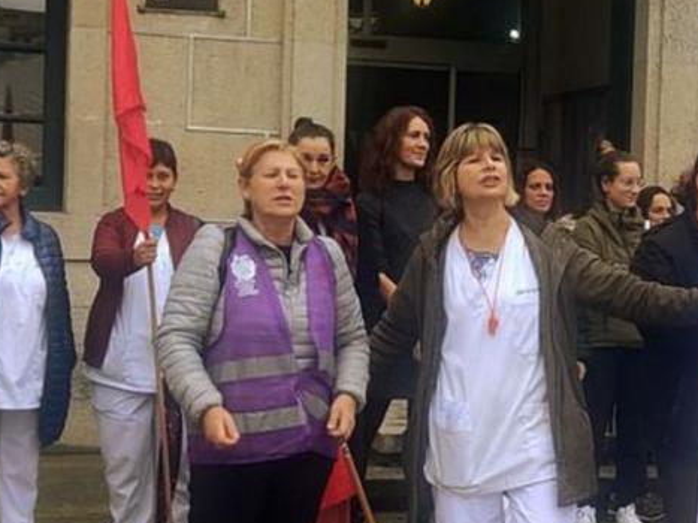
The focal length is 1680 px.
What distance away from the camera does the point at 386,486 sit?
8.82 meters

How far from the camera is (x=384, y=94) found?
14063mm

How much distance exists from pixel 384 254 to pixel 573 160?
5.77 metres

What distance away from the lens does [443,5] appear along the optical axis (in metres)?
14.1

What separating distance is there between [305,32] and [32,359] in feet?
11.6

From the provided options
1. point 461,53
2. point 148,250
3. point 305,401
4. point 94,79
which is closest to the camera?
point 305,401

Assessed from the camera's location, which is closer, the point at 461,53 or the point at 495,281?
the point at 495,281

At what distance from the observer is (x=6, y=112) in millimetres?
10227

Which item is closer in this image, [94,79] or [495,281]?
[495,281]

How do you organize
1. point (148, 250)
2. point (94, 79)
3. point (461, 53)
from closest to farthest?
1. point (148, 250)
2. point (94, 79)
3. point (461, 53)

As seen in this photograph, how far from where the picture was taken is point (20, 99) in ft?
33.7

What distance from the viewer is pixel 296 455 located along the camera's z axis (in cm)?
489

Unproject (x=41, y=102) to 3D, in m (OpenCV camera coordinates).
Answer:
(-1.80, -0.94, 10.27)

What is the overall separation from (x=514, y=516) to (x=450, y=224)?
92 cm

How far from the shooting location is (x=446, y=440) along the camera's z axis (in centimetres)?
506

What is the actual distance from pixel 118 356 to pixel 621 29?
5.09 metres

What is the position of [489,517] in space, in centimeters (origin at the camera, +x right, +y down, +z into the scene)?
(42, 77, 506)

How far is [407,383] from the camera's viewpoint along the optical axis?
7552 mm

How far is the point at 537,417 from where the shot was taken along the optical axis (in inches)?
197

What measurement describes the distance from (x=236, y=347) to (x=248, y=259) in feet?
0.86

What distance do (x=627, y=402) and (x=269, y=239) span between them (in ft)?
11.4

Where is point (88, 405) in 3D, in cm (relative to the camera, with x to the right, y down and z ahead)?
(-152, 85, 1021)

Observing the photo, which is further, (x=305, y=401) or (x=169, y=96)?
(x=169, y=96)
